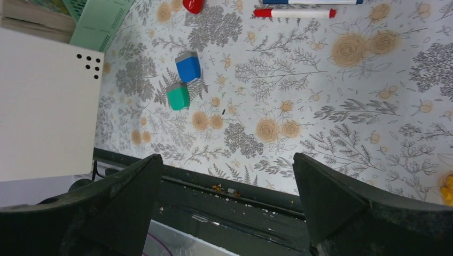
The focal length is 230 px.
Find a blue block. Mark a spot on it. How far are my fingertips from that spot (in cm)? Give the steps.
Where the fingertips would meet: at (227, 159), depth ~ 14.9 cm
Blue block: at (187, 62), depth ~ 44.0 cm
Ahead = object depth - fingertip depth = 44.0 - 14.9 = 29.1 cm
Right of the fingertips ~ -7.7 cm
Down from the fingertips ~ -14.8 cm
Straight-line distance = sqrt(ahead**2 + right**2 + down**2) = sqrt(29.1**2 + (-7.7)**2 + (-14.8)**2) = 33.5 cm
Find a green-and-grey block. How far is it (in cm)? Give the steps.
Location: (178, 97)
Opposite edges: (175, 83), (181, 108)
Span in the image = sqrt((181 - 175)**2 + (108 - 83)**2) = 26 px
Physical span ~ 5.3 cm
Depth = focal length * physical span / span in the image = 230 * 5.3 / 26 = 46.9 cm
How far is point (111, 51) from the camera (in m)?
0.586
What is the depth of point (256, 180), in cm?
43.3
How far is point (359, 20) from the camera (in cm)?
30.9
